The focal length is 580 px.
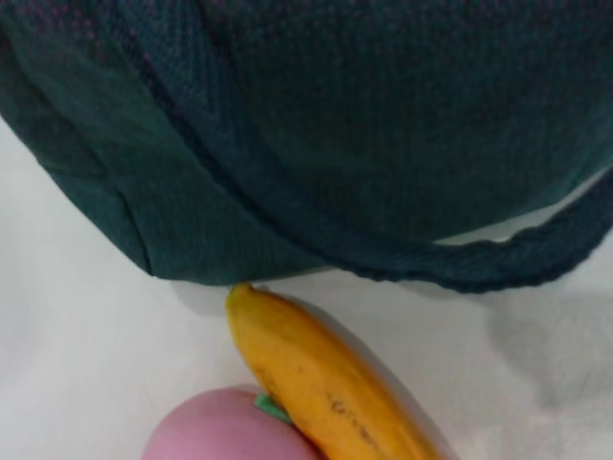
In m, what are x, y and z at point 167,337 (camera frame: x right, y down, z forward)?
(-0.067, 0.049, 0.268)

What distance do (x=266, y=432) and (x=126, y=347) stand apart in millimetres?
99

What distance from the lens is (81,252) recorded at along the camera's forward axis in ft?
0.95

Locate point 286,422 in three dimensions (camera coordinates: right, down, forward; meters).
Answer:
(-0.009, 0.067, 0.206)

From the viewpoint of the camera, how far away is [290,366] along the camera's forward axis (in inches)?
8.17

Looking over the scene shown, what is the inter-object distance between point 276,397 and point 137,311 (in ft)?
0.32

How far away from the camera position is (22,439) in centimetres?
25.3

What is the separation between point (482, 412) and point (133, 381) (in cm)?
15.0

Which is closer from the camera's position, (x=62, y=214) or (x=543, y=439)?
(x=543, y=439)

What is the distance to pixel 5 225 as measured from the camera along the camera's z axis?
0.30 m

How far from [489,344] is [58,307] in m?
0.20

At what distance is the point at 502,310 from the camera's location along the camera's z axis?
0.25 metres

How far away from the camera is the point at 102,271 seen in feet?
0.93

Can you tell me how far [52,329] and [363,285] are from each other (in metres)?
0.15

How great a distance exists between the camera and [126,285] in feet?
0.92

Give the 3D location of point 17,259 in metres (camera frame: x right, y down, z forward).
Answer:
(-0.145, 0.013, 0.288)

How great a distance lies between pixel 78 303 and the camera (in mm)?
278

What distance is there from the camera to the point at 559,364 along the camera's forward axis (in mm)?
241

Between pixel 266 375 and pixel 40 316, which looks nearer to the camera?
pixel 266 375

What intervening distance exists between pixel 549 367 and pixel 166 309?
0.17 meters

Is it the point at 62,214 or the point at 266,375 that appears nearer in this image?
the point at 266,375
